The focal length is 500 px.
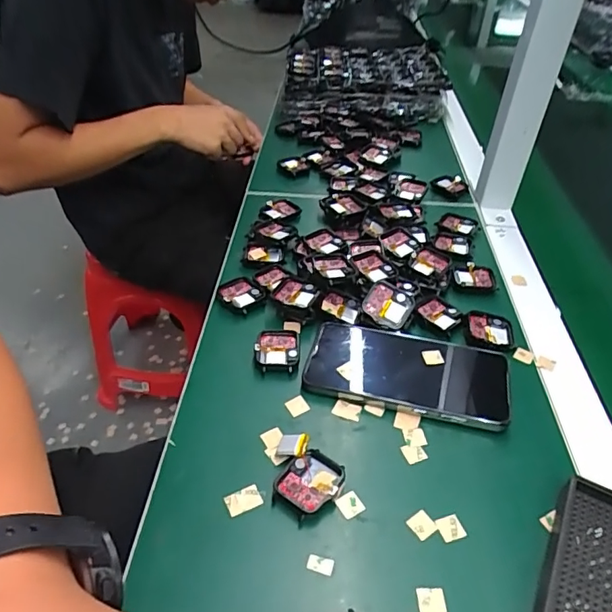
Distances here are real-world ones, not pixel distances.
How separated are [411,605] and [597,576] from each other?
0.362 ft

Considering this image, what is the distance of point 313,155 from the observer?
733mm

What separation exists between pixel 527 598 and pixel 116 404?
1170mm

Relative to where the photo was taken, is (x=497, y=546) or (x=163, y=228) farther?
(x=163, y=228)

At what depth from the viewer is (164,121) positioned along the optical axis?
77.0cm

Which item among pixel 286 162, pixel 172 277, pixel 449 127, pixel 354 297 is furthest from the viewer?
pixel 172 277

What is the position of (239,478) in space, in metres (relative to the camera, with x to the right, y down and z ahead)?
(-0.047, 0.122, 0.357)

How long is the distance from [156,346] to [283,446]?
3.774 feet

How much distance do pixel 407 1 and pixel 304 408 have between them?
3.871ft

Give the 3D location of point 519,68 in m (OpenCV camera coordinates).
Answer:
(0.230, -0.257, 0.545)

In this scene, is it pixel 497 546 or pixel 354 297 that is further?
pixel 354 297

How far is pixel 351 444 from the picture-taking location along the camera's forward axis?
14.91 inches

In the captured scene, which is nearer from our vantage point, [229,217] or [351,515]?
[351,515]

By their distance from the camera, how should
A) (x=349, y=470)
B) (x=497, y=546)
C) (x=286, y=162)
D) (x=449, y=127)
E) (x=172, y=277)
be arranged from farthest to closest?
(x=172, y=277), (x=449, y=127), (x=286, y=162), (x=349, y=470), (x=497, y=546)

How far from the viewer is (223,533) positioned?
12.90 inches

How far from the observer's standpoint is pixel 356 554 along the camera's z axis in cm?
31.8

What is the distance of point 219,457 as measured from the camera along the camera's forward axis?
0.369 m

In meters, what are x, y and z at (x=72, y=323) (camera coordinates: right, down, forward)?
(-0.783, 0.060, 1.693)

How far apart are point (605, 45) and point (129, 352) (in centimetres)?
147.6

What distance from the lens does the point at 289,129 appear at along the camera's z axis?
0.826 metres

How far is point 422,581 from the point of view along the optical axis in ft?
1.008

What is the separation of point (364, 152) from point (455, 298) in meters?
0.303

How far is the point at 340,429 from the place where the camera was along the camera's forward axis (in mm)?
388
